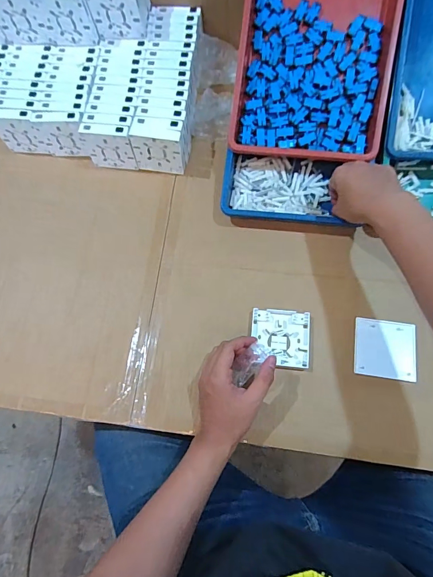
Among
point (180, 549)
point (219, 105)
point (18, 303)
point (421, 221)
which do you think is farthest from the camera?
point (219, 105)

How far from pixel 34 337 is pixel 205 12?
0.67 m

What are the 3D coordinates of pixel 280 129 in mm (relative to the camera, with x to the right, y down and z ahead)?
(104, -261, 607)

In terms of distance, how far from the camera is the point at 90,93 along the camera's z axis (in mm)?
637

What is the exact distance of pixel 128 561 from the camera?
1.128ft

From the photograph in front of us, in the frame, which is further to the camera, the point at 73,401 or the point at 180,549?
the point at 73,401

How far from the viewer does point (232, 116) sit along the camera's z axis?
61.0 centimetres

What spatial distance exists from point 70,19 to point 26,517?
1.35m

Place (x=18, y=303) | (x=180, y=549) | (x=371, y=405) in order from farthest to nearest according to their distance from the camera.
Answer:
(x=18, y=303) > (x=371, y=405) > (x=180, y=549)

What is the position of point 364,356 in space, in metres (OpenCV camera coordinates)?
(0.217, 0.101, 0.526)

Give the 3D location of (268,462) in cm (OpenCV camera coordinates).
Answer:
(17.0, 57.8, 115.3)

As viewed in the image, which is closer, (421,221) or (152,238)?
(421,221)

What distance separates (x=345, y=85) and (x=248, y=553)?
0.67m

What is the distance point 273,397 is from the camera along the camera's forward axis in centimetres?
51.6

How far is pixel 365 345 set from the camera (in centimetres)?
53.2

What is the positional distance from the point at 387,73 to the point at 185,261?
0.42 m

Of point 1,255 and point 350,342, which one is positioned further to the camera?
point 1,255

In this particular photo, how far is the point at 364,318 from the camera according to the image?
1.787ft

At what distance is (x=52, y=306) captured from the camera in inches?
23.39

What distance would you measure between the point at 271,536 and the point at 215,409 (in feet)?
0.49

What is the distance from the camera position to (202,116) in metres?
0.70

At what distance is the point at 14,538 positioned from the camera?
107.4 centimetres

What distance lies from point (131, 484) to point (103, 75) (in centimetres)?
68.1
